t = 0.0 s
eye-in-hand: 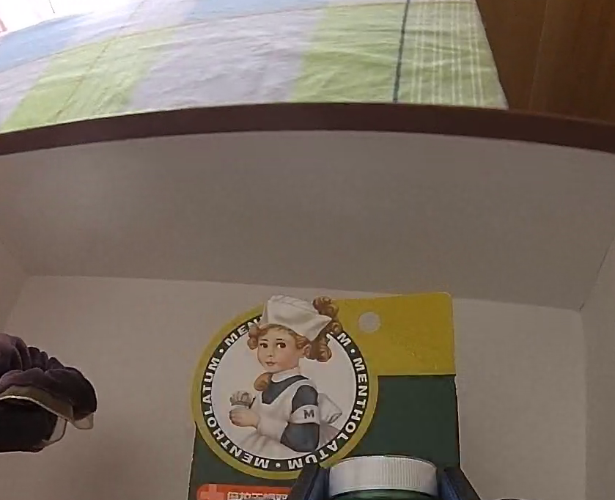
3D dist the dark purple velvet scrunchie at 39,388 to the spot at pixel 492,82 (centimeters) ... 35.4
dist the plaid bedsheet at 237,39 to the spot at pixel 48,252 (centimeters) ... 26.7
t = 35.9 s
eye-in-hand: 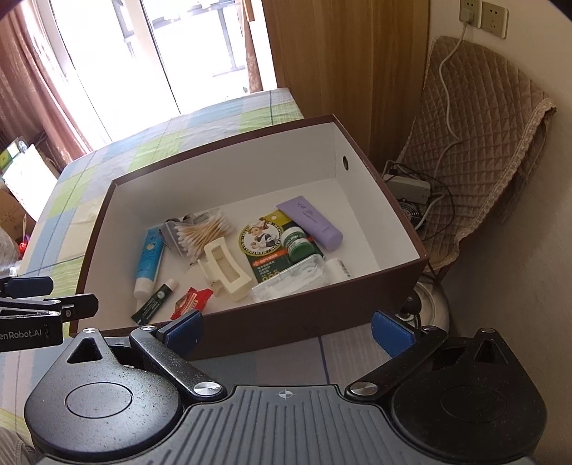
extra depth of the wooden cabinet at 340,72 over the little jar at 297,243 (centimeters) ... 33.7
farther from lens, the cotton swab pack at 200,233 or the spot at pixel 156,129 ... spot at pixel 156,129
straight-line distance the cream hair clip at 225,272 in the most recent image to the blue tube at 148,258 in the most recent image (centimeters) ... 13.9
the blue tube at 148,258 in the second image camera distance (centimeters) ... 36.4
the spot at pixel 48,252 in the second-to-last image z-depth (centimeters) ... 30.6
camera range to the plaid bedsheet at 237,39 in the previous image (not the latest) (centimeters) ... 47.4
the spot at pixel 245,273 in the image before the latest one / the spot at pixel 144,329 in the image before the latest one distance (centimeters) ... 6.4
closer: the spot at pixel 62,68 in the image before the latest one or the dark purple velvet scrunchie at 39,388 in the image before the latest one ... dark purple velvet scrunchie at 39,388 in the image before the latest one
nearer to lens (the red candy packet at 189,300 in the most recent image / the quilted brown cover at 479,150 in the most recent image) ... red candy packet
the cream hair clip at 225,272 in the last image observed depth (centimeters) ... 32.2
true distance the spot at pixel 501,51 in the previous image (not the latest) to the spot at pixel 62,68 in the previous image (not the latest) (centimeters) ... 50.4
